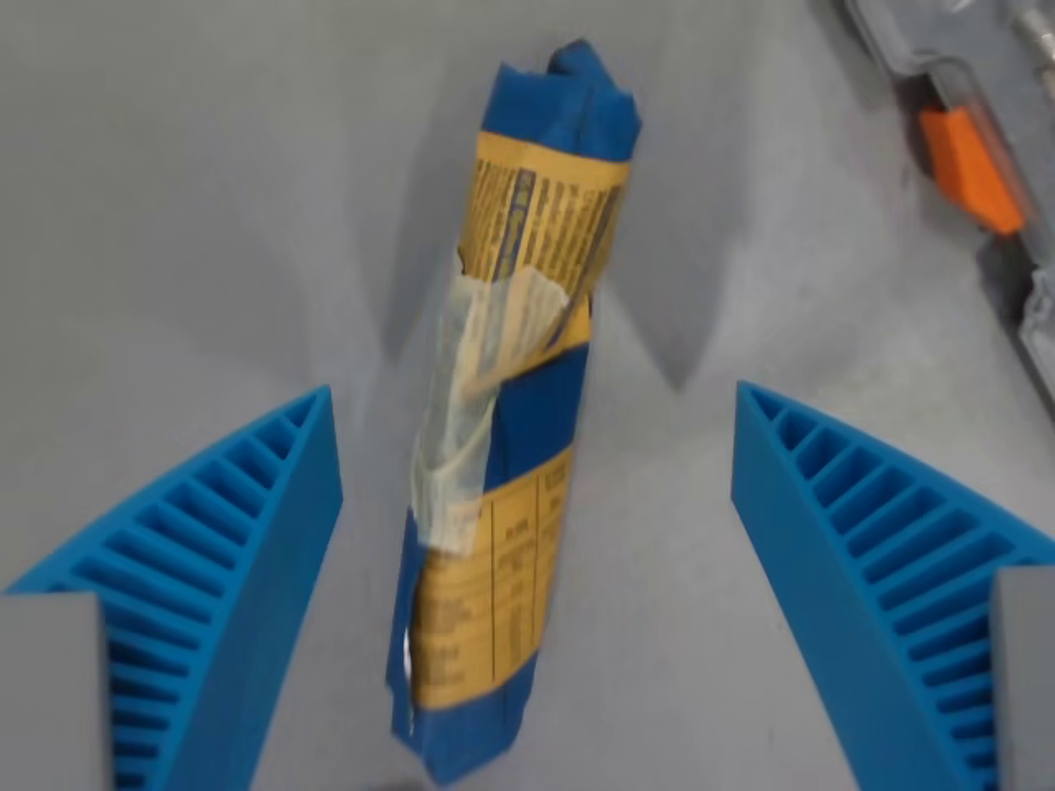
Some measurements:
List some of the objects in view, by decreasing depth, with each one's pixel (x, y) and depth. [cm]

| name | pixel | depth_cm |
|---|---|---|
| orange plastic part | [966, 173] | 18.9 |
| blue yellow wrapped package | [556, 145] | 16.7 |

